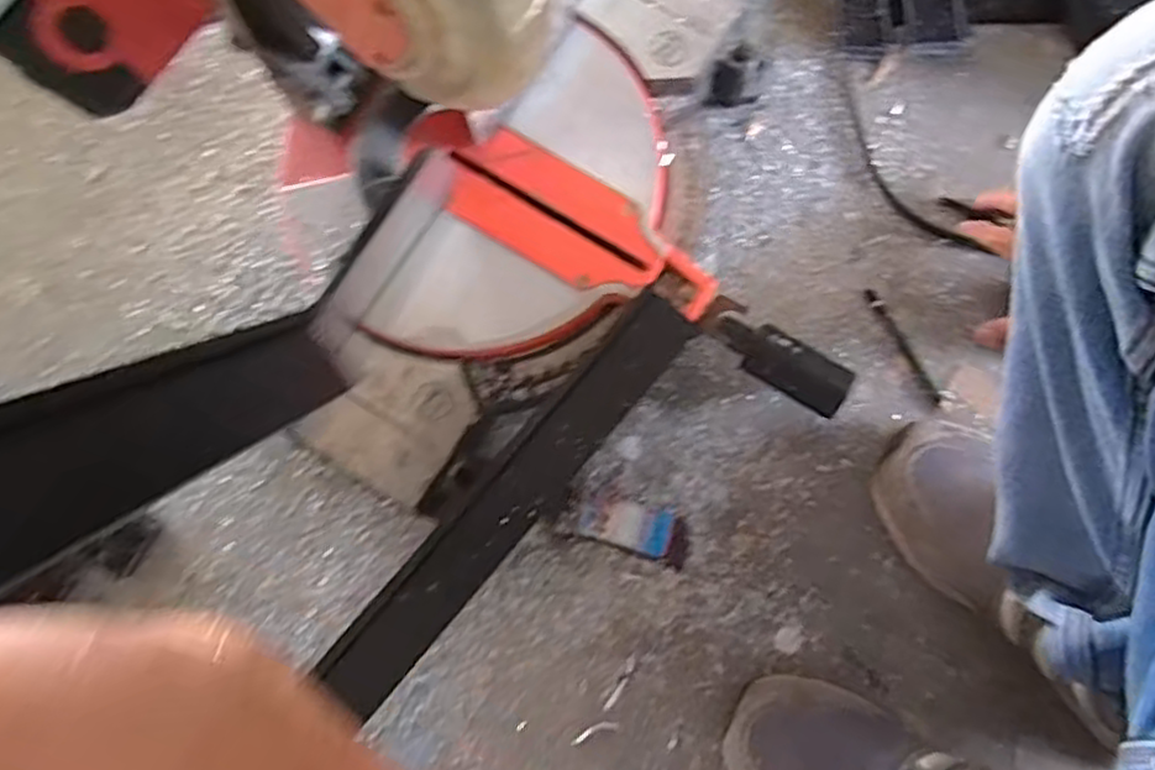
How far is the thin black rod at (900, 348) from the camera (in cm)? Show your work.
Edge pixels: (866, 288), (939, 408)
True span ≈ 10.8 cm
Span in pixels = √((939 - 866)² + (408 - 288)²) = 140 px
Focal length ≈ 780 px
Distance = focal length × true span / span in pixels = 780 × 10.8 / 140 = 60.2 cm
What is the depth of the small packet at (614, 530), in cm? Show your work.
Edge pixels: (561, 509), (691, 550)
True span ≈ 9.9 cm
Span in pixels = √((691 - 561)² + (550 - 509)²) = 136 px
Distance = focal length × true span / span in pixels = 780 × 9.9 / 136 = 56.8 cm
